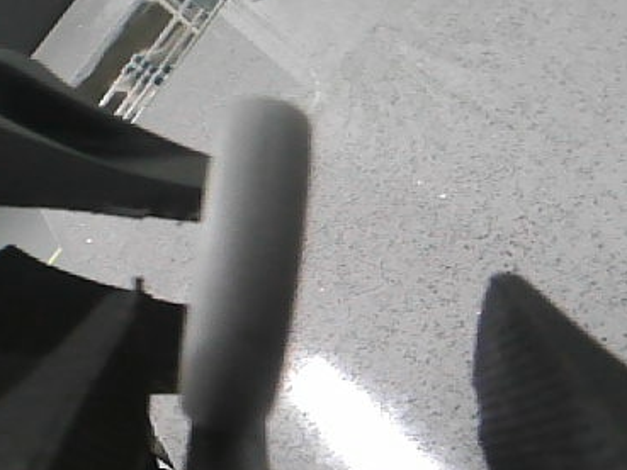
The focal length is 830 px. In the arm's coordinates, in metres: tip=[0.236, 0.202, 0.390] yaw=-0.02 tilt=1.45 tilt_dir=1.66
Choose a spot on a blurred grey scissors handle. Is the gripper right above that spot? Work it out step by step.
Blurred grey scissors handle: pixel (247, 236)
Going straight down, the gripper lands: below the picture
Error right in the picture ≈ 0.018 m
Error up in the picture ≈ -0.021 m (measured in the arm's xy plane; from this camera angle, the point appears above the landing spot)
Picture right, in the arm's axes = (cos(yaw), sin(yaw)) = (cos(-0.02), sin(-0.02)) = (1.000, -0.020)
Picture up, in the arm's axes = (-sin(yaw), cos(yaw)) = (0.020, 1.000)
Move = error right × picture right + error up × picture up = 0.018 × (1.000, -0.020) + (-0.021) × (0.020, 1.000) = (0.018, -0.021) m
Goal = tip + move = (0.236, 0.202) + (0.018, -0.021) = (0.254, 0.181) m
Length of the move = √(0.018² + (-0.021)²) = 0.028 m
Lined up (within 0.02 m)? 0.028 ≥ 0.02, so no
